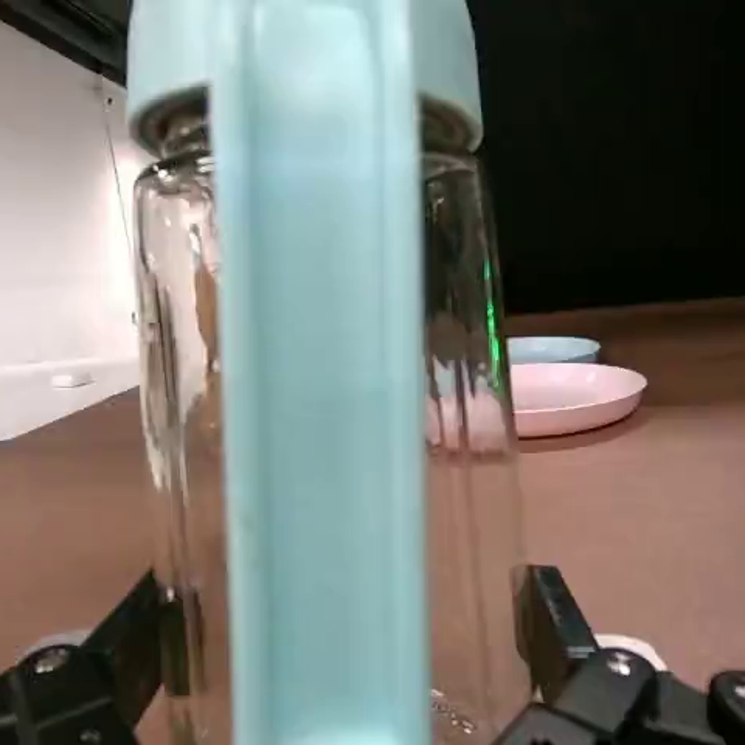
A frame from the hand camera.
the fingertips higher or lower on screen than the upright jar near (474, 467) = lower
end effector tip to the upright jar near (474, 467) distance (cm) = 5.1
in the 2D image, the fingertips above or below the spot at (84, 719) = above
